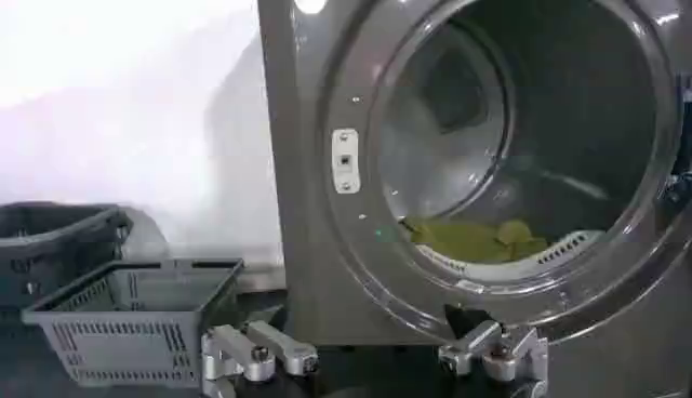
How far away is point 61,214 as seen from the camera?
0.677 m

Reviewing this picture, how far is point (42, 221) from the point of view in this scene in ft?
2.227

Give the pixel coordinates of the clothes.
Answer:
(476, 238)
